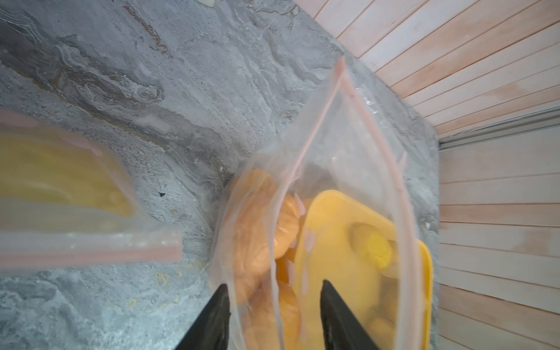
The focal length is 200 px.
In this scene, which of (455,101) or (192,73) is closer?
(192,73)

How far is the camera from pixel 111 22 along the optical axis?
233 mm

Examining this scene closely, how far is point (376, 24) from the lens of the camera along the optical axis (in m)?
0.41

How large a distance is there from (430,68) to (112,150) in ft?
2.12

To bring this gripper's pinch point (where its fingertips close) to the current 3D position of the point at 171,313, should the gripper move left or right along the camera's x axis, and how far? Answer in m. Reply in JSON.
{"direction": "left", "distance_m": 0.122}

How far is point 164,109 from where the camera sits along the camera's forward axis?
0.821 ft

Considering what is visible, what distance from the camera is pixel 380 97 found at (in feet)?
1.63

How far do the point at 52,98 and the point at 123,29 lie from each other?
109 mm

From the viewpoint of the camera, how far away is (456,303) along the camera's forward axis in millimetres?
564

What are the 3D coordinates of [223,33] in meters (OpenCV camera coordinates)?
(-0.080, -0.211, 0.302)

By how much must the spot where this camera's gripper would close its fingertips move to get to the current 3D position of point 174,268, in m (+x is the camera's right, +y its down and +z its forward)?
(-0.121, 0.051, 0.142)

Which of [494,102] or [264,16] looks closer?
[264,16]

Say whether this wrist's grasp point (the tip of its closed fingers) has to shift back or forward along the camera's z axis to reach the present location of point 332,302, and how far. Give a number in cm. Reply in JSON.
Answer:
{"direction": "back", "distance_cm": 1.8}

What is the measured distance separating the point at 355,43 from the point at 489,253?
63.8cm

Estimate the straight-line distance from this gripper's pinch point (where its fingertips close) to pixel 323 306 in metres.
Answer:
0.02

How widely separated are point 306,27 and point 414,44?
24.6 centimetres

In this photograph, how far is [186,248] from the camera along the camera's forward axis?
246 mm

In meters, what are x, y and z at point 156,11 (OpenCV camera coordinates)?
(-0.156, -0.208, 0.258)

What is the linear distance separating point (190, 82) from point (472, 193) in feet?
2.66

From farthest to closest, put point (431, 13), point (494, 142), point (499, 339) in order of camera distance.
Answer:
point (494, 142) → point (499, 339) → point (431, 13)

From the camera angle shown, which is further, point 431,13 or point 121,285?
point 431,13

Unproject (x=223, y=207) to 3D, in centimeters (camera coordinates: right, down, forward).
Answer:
(-7.2, 3.7, 27.3)

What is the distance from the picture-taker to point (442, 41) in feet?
1.35

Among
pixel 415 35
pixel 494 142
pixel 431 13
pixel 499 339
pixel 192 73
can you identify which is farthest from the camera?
pixel 494 142

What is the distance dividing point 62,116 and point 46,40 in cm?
7.6

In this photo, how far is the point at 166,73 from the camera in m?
0.26

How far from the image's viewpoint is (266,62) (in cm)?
33.6
